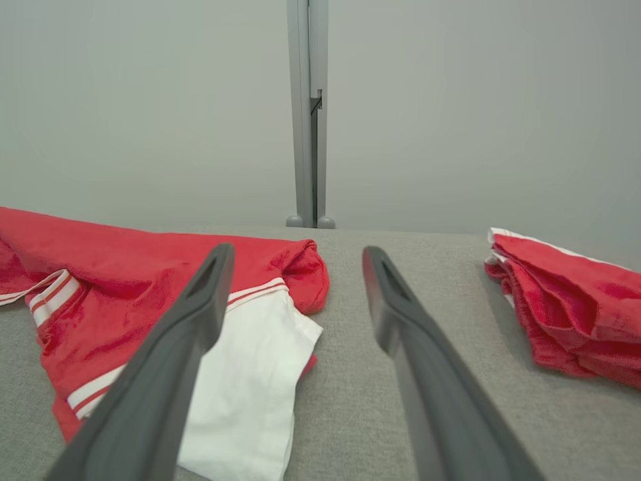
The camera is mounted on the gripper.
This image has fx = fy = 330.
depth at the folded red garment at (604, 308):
18.7 cm
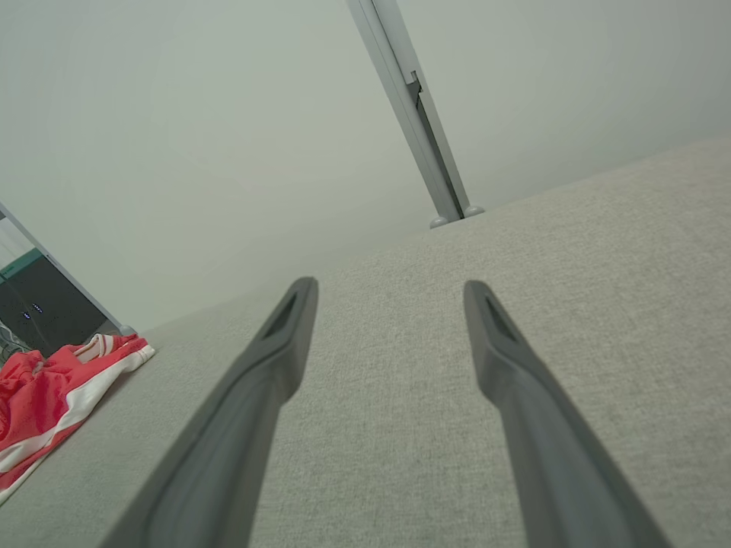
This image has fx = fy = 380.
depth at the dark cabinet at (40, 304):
180.3 cm
